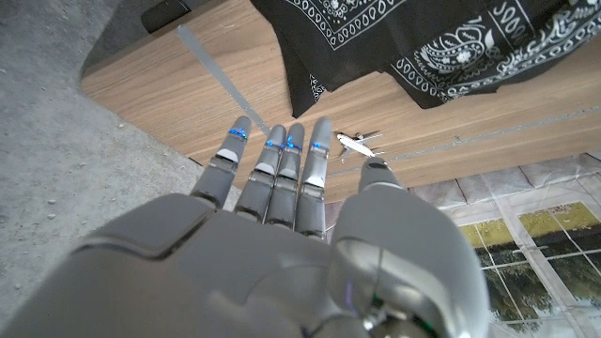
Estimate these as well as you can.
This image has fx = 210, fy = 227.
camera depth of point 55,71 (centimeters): 31
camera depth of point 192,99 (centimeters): 36
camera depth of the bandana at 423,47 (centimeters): 21
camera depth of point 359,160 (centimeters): 58
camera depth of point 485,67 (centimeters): 20
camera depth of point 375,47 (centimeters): 23
